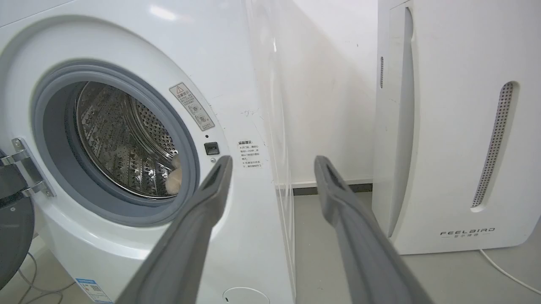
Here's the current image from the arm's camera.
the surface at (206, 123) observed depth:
33.4 centimeters
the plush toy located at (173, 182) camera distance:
58.0 centimeters
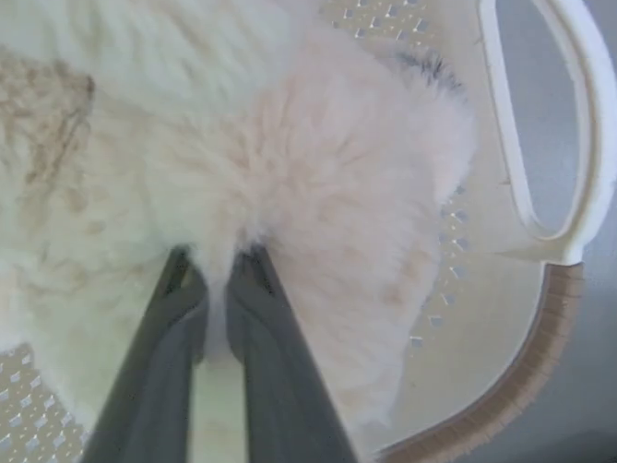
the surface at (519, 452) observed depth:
39.6 centimeters
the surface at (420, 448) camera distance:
17.8 centimeters
